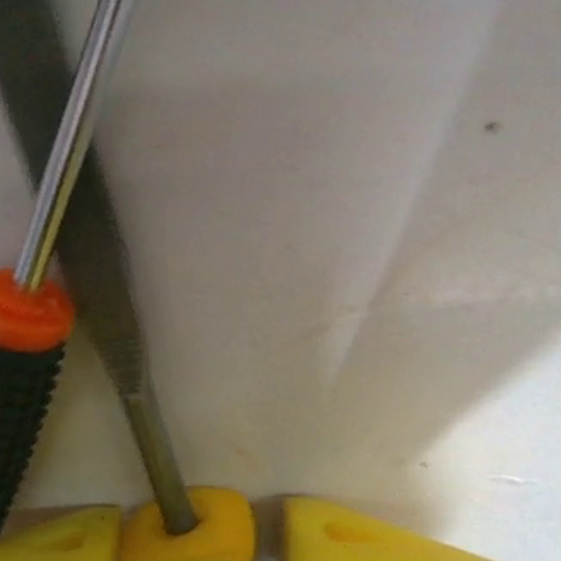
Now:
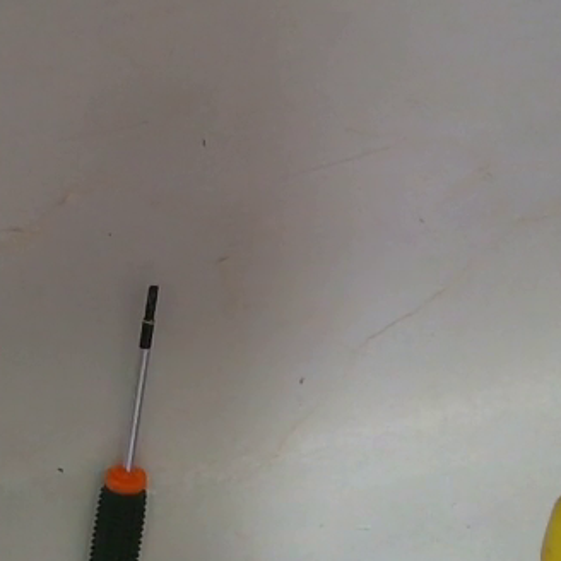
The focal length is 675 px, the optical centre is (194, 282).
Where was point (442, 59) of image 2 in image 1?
out of view
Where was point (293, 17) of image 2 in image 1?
out of view
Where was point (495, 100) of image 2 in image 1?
out of view
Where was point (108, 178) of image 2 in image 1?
out of view
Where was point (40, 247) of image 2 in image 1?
out of view
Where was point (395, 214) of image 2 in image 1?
out of view
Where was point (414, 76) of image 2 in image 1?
out of view
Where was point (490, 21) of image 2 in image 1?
out of view
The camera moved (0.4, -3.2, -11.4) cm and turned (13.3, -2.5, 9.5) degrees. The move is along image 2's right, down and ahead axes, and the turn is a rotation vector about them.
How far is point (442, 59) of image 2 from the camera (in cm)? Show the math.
Match in image 1: out of view, so can't triangulate
Depth ≈ 16.2 cm
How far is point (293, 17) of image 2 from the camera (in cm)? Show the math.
Match in image 1: out of view, so can't triangulate
Depth ≈ 15.8 cm
